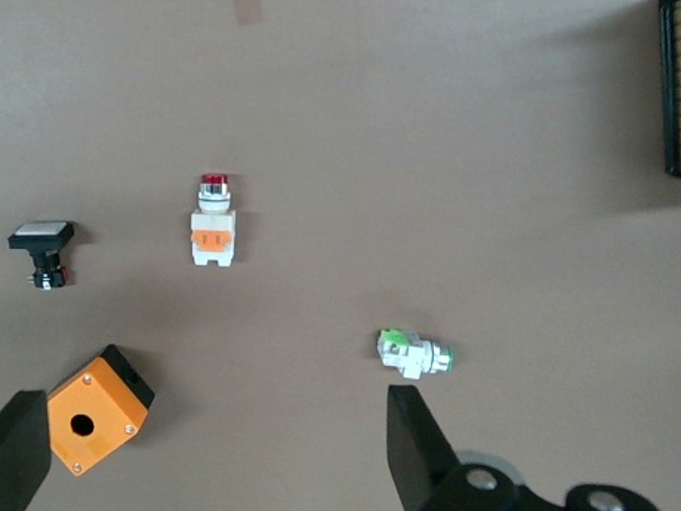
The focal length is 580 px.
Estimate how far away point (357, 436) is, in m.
0.563
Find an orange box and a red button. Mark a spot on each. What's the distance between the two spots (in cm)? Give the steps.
Orange box: pixel (94, 408), depth ~ 50.7 cm
Red button: pixel (212, 222), depth ~ 51.4 cm
Offset in the image plane ~ 19.5 cm
Depth offset = 51.4 - 50.7 = 0.7 cm
Distance = sqrt(offset in the image plane**2 + depth offset**2) = sqrt(19.5**2 + 0.7**2) = 19.5 cm
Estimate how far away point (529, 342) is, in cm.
53.7
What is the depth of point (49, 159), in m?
0.540
